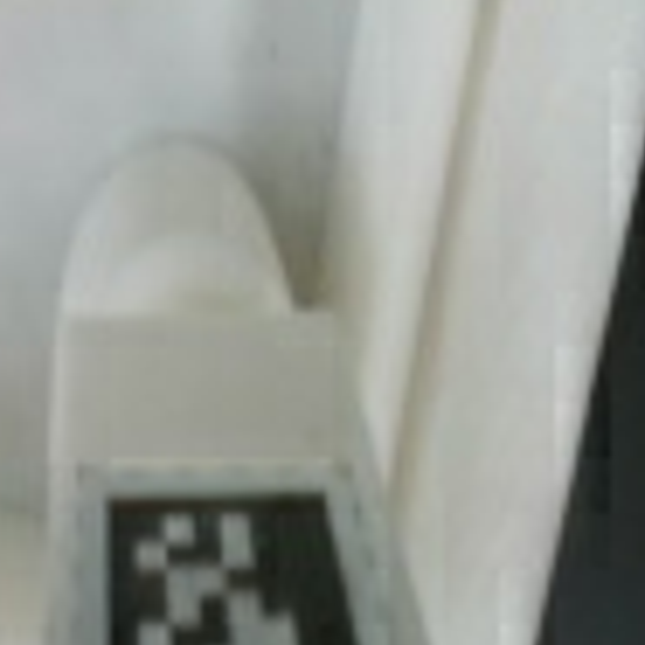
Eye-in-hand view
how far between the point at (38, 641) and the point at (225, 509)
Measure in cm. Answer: 5.1 cm
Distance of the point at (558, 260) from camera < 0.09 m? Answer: no
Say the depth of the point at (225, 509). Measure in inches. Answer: 3.7 in
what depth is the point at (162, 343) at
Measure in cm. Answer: 11.3 cm
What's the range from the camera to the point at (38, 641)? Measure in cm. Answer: 13.6 cm
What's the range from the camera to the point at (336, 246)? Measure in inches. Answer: 6.0 in
